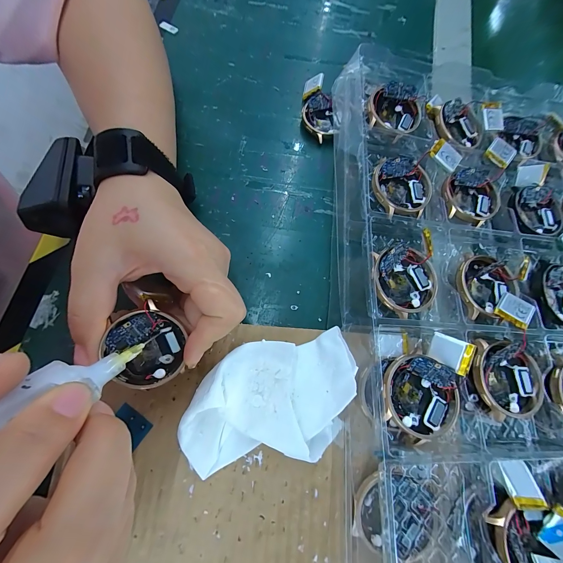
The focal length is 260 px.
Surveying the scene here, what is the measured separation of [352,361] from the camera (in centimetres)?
15.7

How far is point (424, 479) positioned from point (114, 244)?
0.696 ft

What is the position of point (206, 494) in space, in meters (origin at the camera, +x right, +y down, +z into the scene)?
(-0.045, 0.126, 0.157)

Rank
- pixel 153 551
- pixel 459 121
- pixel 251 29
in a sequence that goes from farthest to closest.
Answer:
pixel 251 29 > pixel 459 121 > pixel 153 551

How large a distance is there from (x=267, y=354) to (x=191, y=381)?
0.054 m

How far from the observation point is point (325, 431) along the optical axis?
0.553ft

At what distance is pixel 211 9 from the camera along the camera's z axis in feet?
0.934

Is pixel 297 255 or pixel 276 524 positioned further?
pixel 297 255

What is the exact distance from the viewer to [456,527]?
14.4 cm

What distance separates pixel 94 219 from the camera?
0.143 metres

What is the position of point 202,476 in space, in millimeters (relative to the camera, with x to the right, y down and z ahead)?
(-46, 114, 155)

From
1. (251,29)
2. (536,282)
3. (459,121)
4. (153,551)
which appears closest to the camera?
(153,551)

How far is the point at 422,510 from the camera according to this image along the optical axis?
0.144m

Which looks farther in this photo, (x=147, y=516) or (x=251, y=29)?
(x=251, y=29)

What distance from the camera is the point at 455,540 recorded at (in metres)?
0.143

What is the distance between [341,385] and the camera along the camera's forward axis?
156mm

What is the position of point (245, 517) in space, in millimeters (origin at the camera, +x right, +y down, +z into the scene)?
(-21, 138, 155)

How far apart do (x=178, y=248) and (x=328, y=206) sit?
0.139 meters

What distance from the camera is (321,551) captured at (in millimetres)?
152

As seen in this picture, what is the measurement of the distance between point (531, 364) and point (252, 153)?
0.853ft

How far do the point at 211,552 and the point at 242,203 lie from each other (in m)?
0.232

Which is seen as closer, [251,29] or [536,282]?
[536,282]

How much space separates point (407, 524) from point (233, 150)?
0.948ft
